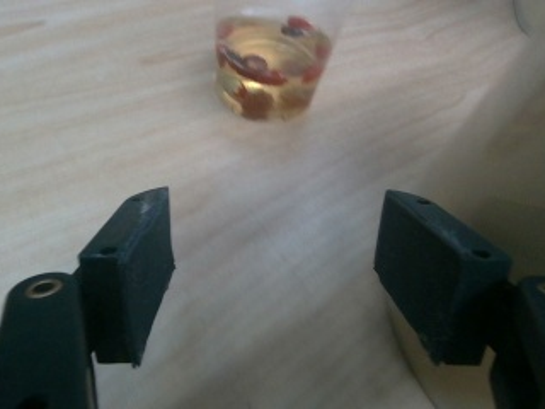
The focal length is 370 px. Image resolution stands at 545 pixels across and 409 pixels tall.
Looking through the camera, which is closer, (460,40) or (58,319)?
(58,319)

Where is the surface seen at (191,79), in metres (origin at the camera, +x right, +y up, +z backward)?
(-0.041, 0.063, -0.183)

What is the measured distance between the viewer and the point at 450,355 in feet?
0.255

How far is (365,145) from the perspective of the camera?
17.7 centimetres

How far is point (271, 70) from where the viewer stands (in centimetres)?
15.8

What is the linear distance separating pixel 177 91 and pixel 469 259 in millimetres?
149

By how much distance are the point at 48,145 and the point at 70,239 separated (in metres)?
0.047

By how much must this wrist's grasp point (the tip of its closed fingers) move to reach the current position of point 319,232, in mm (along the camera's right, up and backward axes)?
(17, -5, -34)

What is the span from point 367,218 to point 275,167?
0.044m

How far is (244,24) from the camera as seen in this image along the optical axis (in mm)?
169

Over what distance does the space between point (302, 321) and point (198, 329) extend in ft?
0.115

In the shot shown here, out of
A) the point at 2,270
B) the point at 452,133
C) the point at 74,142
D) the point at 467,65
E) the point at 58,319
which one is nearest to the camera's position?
the point at 58,319

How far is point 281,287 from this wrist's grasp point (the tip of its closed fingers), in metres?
0.030

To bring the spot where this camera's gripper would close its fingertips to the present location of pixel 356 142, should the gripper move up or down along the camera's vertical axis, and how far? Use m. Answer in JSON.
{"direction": "up", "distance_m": 0.036}

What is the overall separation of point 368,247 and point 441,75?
0.129m

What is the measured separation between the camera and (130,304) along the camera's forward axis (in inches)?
2.80

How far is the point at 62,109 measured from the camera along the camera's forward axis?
0.158m

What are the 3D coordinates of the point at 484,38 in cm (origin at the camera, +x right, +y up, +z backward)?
(13.6, 10.7, -24.8)

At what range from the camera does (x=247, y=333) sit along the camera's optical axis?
121mm

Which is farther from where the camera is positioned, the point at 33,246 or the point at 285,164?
the point at 285,164

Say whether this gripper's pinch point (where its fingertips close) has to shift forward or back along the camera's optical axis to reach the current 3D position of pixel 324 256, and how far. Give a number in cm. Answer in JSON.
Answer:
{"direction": "forward", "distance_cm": 2.9}

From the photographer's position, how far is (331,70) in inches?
8.05

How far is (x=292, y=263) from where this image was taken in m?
0.138

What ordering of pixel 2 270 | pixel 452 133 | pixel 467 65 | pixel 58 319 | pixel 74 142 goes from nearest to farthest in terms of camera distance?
pixel 58 319 < pixel 2 270 < pixel 74 142 < pixel 452 133 < pixel 467 65

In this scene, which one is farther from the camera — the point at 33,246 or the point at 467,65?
the point at 467,65

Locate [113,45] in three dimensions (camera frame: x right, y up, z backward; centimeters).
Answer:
(-8.4, 8.4, -18.8)
